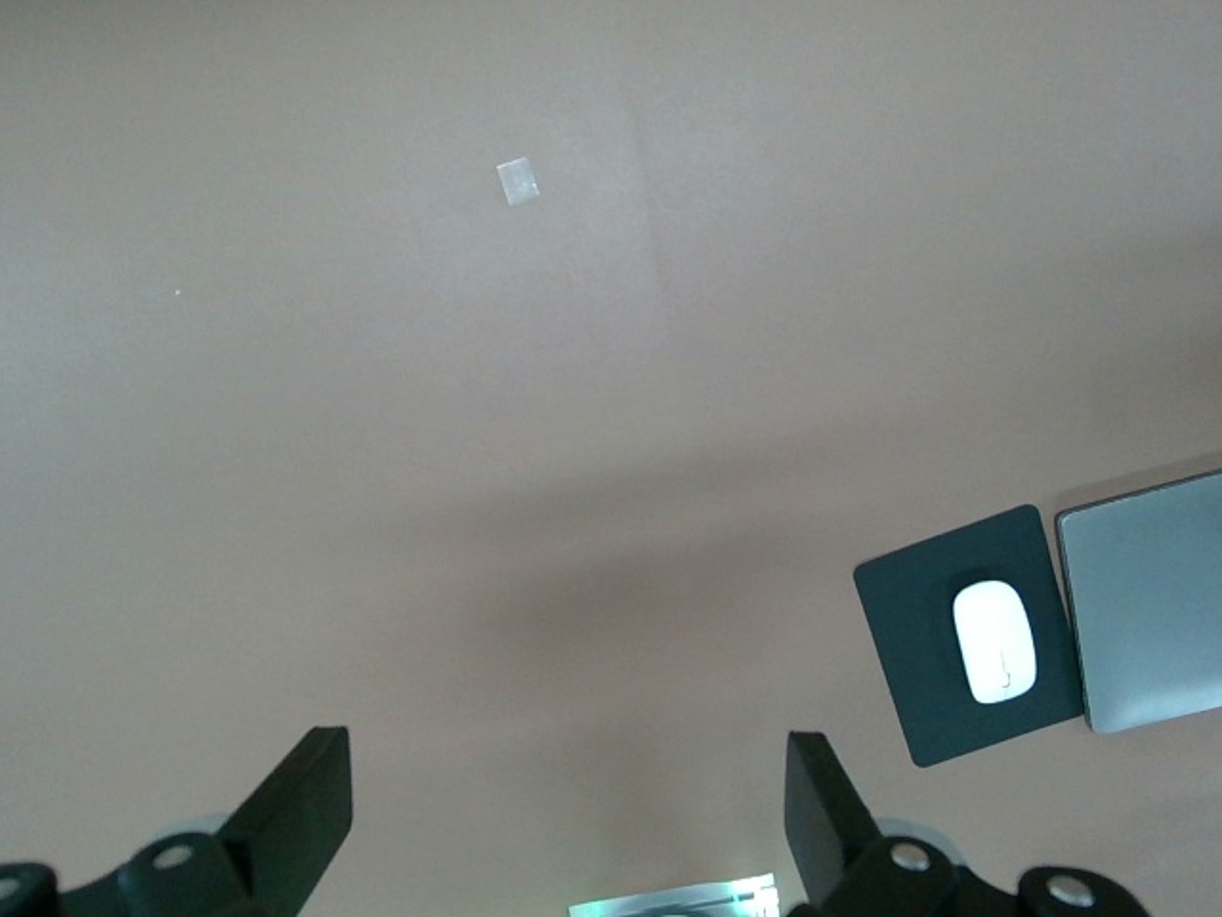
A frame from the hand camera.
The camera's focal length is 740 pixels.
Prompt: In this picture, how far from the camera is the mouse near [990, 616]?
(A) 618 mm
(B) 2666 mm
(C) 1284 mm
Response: A

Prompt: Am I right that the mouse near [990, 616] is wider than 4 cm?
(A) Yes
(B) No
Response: A

